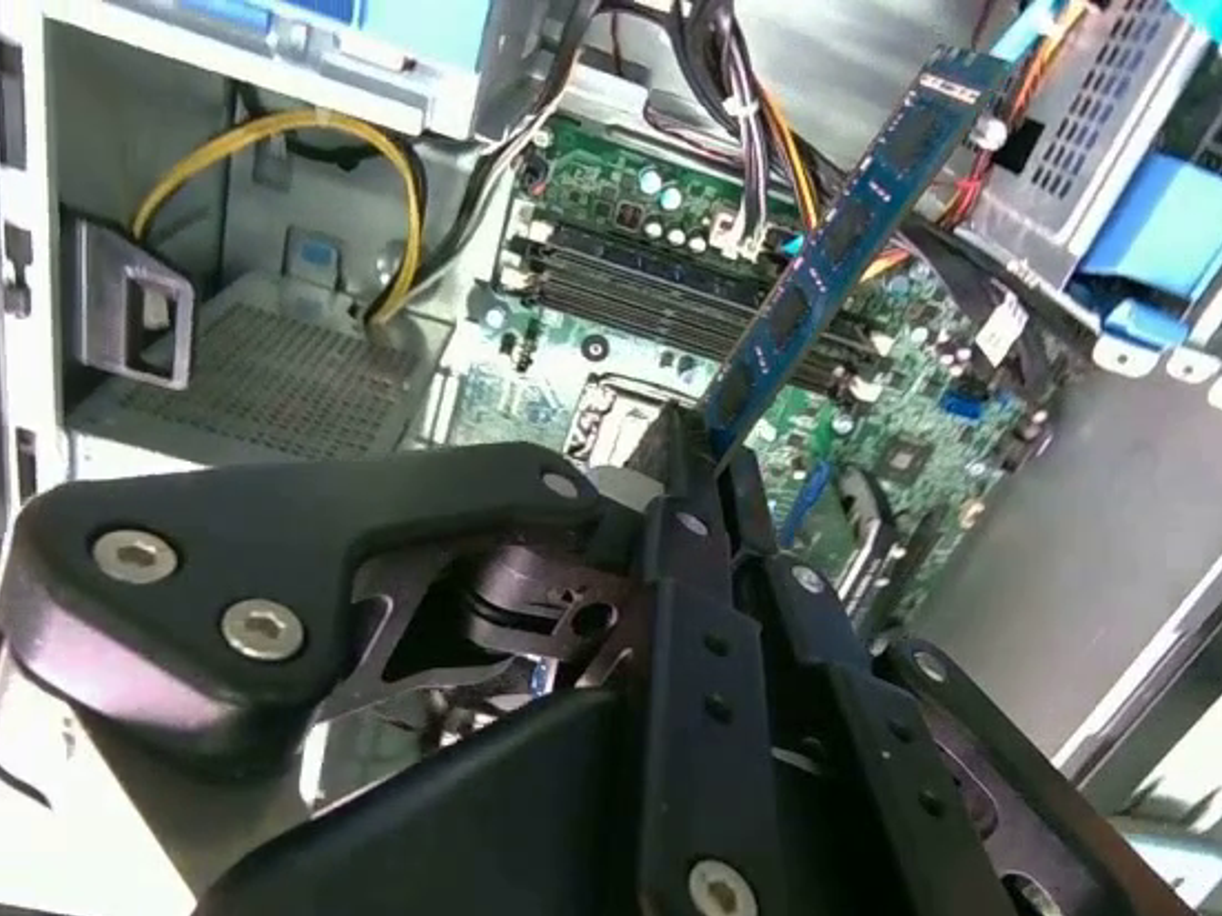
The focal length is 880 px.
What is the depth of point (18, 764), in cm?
7.6
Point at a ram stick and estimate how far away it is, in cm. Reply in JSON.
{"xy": [854, 231], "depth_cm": 14.2}
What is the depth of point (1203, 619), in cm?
25.2
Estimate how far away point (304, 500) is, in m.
0.087
